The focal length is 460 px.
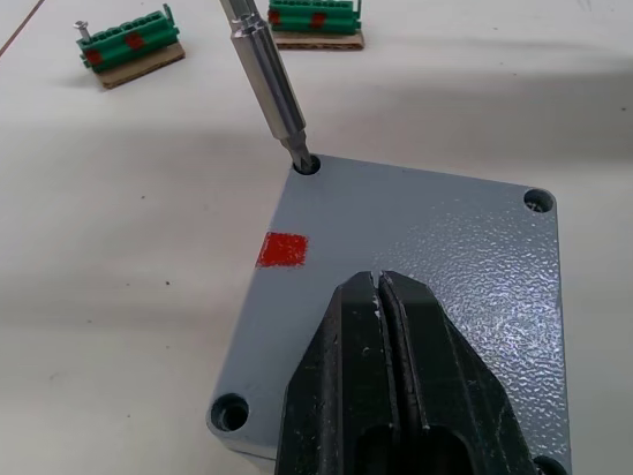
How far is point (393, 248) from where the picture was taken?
111 mm

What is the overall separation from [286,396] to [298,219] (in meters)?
0.059

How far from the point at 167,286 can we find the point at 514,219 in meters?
0.112

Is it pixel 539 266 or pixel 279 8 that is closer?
pixel 539 266

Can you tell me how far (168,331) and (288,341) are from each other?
6.3 centimetres

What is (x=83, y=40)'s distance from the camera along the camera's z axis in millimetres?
216

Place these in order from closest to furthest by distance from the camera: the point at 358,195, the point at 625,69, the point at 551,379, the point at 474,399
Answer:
the point at 474,399 < the point at 551,379 < the point at 358,195 < the point at 625,69

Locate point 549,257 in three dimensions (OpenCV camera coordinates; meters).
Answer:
(0.057, 0.005, 0.108)

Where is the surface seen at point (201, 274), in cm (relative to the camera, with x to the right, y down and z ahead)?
(-3.9, 1.3, 15.6)

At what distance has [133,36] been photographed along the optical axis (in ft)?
0.721

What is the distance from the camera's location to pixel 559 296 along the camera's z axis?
10.2 centimetres

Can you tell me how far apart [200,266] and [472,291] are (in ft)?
0.309

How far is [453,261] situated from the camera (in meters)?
0.109

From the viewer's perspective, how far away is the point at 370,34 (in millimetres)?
238

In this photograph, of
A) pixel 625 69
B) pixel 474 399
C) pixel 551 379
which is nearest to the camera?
pixel 474 399

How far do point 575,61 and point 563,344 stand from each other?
188mm

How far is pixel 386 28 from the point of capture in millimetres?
241

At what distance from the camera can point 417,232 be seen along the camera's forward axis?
0.114 m

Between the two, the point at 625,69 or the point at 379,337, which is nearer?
the point at 379,337

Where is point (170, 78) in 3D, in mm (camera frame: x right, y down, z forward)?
(-70, -76, 220)

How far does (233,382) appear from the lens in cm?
9.4

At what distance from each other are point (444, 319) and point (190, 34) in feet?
0.739

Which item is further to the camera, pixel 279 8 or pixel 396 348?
pixel 279 8
